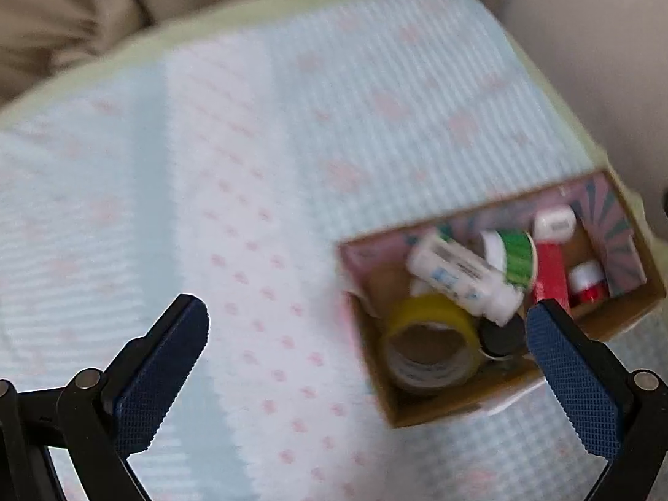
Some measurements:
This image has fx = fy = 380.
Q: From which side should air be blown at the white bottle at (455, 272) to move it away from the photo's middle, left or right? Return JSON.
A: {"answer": "left"}
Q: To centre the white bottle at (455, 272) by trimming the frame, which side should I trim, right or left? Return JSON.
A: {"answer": "left"}
